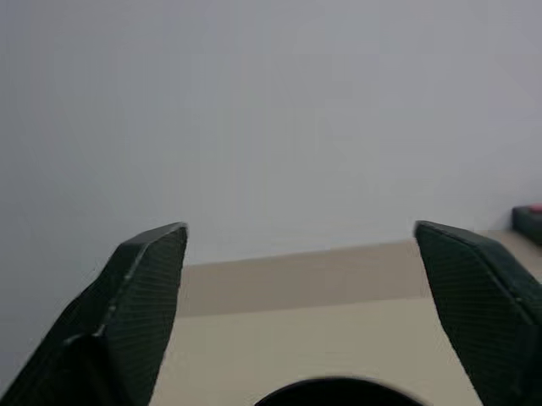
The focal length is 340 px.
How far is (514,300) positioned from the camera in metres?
0.060

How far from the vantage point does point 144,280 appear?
70 mm

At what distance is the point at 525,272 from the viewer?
0.064 m

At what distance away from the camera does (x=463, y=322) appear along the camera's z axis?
0.250 feet

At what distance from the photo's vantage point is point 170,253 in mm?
87

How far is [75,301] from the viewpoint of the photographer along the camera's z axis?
6.1 cm

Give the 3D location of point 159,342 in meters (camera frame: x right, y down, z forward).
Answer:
(-0.026, 0.033, 0.078)

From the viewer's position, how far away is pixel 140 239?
0.254 feet

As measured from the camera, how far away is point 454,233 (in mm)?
83

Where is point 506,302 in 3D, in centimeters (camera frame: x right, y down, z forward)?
(4.5, 1.9, 6.2)

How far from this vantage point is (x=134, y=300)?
65 mm

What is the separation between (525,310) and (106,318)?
0.074 m

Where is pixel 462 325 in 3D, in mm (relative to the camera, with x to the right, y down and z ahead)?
(45, 28, 77)
